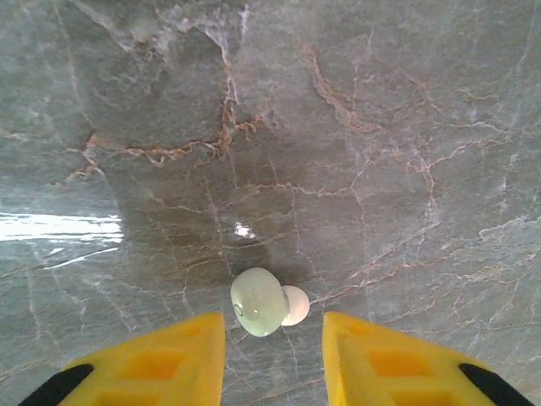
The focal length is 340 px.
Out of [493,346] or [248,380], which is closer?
[248,380]

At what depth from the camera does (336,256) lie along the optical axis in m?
0.111

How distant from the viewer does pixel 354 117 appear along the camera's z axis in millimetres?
88

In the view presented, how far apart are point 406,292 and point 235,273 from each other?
69mm

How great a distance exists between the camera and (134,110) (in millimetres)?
74

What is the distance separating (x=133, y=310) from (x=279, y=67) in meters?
0.080

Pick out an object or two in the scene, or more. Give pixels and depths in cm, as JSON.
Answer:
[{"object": "earbud", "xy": [260, 300], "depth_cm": 9.8}, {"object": "desk", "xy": [408, 125], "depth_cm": 9.3}]

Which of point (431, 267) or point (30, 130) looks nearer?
point (30, 130)

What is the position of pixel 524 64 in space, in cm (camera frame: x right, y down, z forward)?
(7.1, -3.9, 9.2)

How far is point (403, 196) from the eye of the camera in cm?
10.5

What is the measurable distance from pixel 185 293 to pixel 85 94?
2.41 inches

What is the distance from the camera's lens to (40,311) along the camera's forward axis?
94 millimetres

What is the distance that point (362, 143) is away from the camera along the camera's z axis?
92mm

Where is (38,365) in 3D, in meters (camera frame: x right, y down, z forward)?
(-0.071, 0.050, 0.103)

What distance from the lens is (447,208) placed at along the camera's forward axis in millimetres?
112

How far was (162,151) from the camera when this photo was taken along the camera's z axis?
3.17 inches

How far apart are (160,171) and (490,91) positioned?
0.305ft

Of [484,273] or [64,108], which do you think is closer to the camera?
[64,108]
